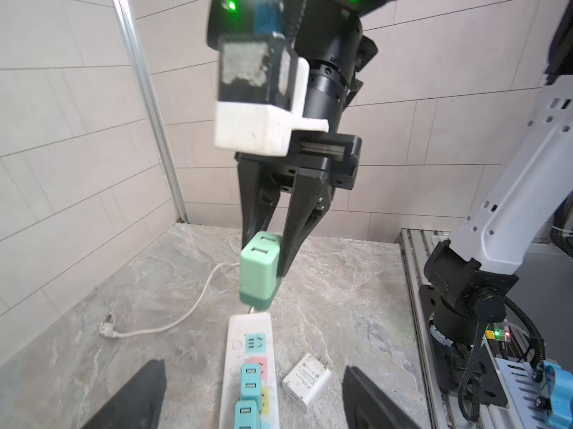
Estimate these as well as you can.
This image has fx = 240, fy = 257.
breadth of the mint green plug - 2.8 cm
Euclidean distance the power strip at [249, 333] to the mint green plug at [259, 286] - 26.5 cm
